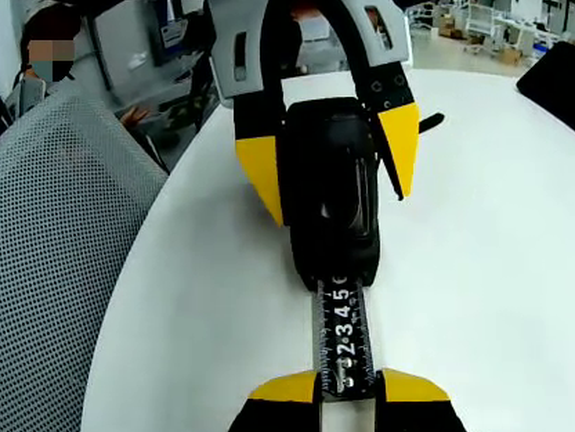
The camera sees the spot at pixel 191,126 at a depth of 138.6 cm.
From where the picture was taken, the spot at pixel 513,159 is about 20.1 cm away.
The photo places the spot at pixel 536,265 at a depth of 12.9 cm.
